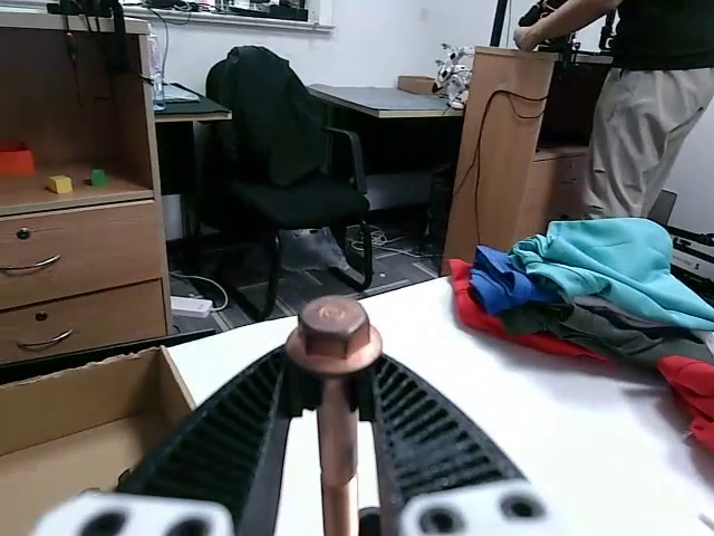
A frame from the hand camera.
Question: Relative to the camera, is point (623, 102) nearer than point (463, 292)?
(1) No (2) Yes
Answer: (1) No

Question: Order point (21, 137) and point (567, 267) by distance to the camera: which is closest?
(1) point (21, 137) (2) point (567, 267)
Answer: (2) point (567, 267)

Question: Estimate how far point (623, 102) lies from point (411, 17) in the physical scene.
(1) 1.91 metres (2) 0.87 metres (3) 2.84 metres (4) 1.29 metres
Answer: (4) 1.29 metres

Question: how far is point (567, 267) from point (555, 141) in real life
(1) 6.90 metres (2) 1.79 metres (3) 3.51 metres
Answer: (2) 1.79 metres

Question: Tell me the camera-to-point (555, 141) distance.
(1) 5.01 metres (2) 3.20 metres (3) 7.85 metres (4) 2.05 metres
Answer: (4) 2.05 metres

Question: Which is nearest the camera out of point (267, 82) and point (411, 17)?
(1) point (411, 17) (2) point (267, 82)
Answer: (2) point (267, 82)

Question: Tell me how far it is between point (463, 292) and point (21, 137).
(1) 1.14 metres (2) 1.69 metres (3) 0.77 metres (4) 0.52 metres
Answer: (1) 1.14 metres

